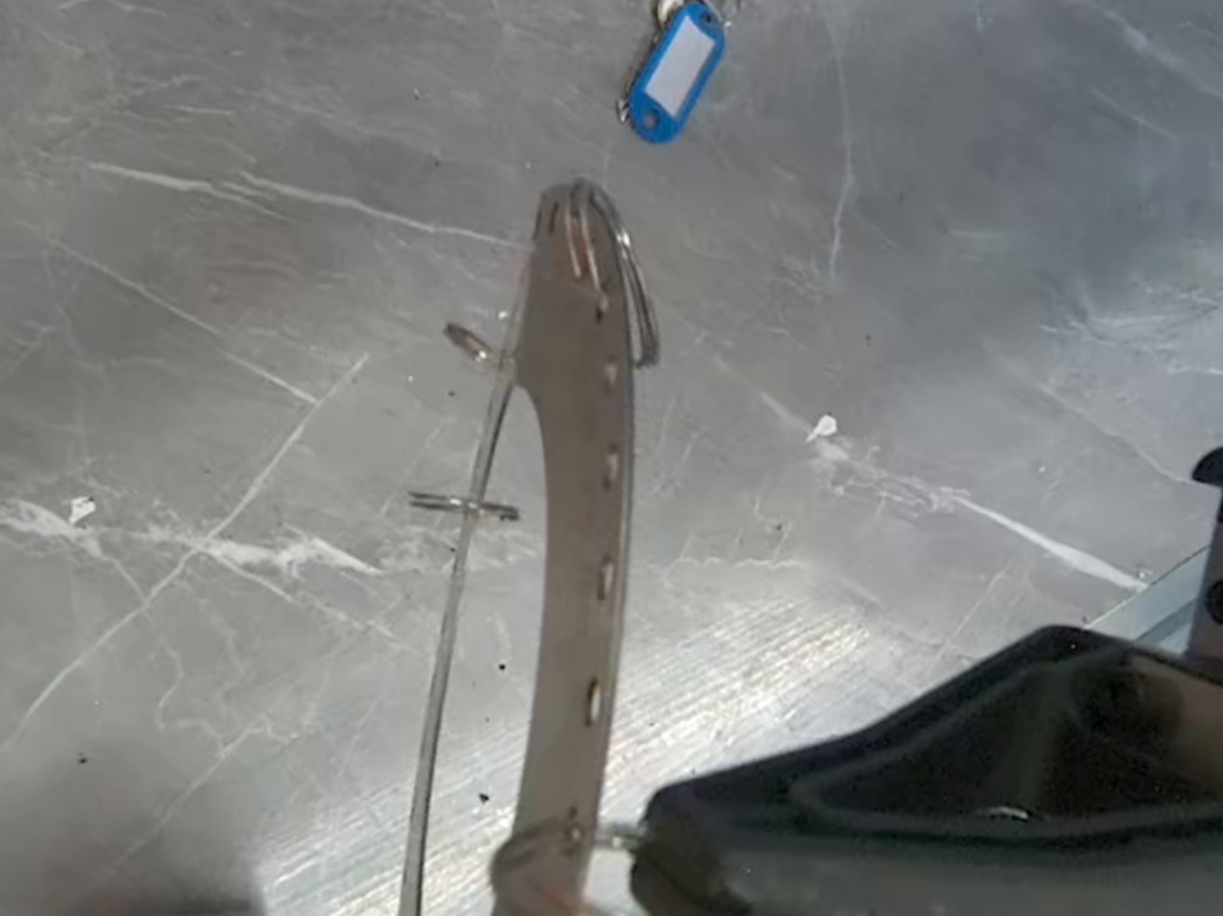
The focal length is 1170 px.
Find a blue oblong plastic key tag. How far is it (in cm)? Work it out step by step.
Position in the image: (665, 92)
Endpoints: (642, 133), (707, 3)
Size in the image = √((707 - 642)² + (133 - 3)²) = 145 px
Real size ≈ 4.8 cm
Depth = focal length · real size / size in the image = 1170 · 4.8 / 145 = 38.7 cm
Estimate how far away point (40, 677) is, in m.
0.330
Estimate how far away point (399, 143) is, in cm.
36.7
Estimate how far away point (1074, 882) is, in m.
0.100
